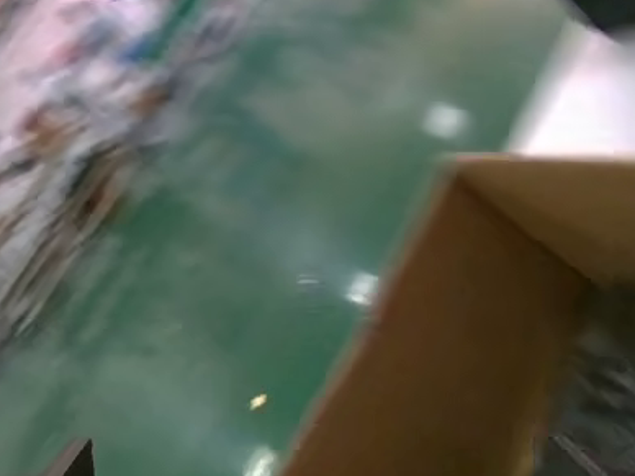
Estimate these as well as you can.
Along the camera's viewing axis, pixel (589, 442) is 0.388 m out.
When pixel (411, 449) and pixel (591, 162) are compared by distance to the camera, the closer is pixel (591, 162).
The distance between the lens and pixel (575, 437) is 0.397 m.
